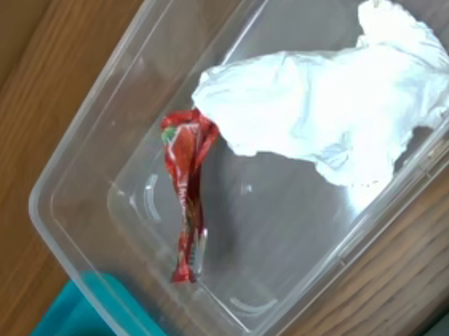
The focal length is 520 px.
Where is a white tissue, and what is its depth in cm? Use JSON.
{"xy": [326, 109], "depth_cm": 33.7}
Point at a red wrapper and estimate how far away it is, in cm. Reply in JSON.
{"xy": [187, 128], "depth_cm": 39.8}
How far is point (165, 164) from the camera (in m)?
0.401
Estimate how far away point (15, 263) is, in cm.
52.8
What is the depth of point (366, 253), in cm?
36.8
